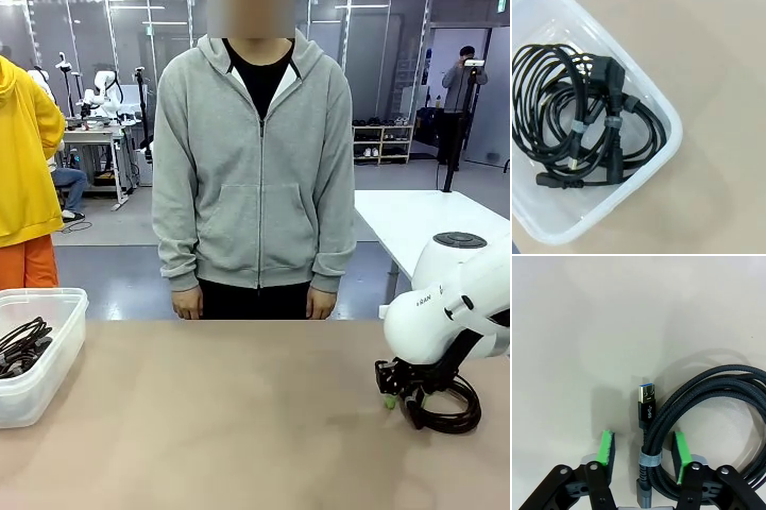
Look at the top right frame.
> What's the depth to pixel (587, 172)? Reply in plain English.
17.7 inches.
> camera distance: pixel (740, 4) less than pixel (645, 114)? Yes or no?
no
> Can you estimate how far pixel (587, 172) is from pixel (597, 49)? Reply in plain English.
That's roughly 7.4 inches.
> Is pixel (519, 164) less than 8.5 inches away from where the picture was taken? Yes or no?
no
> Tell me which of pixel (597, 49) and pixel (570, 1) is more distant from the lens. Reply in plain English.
Pixel (597, 49).
